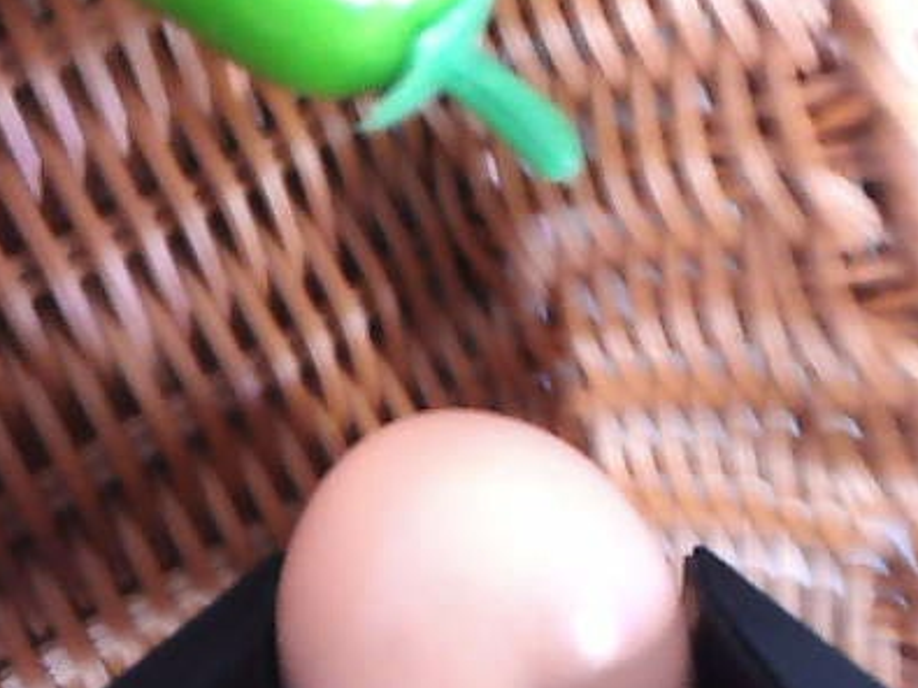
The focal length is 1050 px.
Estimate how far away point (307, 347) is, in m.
0.134
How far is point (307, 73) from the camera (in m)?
0.102
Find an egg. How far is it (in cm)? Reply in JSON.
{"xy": [484, 628], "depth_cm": 8.9}
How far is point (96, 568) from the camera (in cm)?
12.5
